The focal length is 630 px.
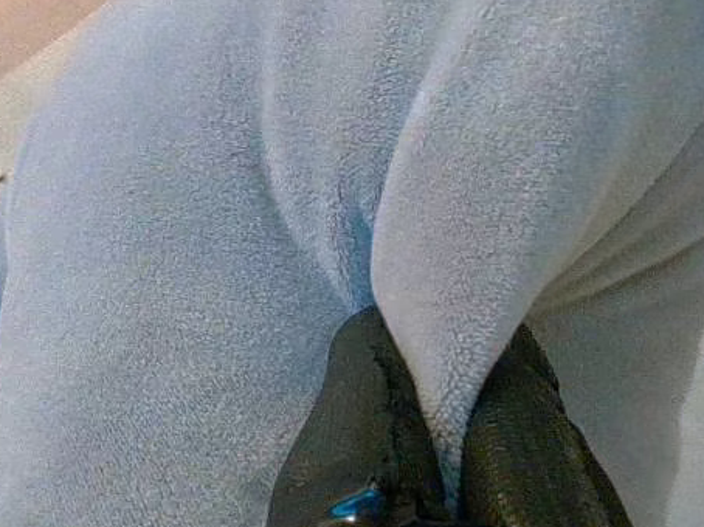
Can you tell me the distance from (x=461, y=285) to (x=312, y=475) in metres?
0.03

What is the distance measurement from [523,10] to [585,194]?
0.075ft

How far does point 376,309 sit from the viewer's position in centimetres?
8.5

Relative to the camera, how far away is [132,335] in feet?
0.35

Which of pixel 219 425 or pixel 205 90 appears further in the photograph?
pixel 205 90

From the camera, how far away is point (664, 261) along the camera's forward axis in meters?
0.11

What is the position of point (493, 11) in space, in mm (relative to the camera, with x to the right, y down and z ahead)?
(17, -30, 76)

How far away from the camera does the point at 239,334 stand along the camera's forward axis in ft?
0.33

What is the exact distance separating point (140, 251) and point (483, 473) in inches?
2.94

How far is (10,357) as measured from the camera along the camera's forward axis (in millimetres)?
119

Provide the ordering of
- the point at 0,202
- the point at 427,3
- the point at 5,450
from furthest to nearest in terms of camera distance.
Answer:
the point at 0,202 → the point at 5,450 → the point at 427,3

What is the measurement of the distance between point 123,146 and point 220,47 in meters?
0.03

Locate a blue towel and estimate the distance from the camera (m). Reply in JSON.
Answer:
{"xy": [452, 321], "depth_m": 0.070}

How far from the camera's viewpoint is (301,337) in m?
0.10

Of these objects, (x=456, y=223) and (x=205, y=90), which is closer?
(x=456, y=223)

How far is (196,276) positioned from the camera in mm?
108

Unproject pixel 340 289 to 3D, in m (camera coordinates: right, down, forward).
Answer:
(-0.002, 0.004, 0.098)

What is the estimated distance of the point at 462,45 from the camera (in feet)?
0.26
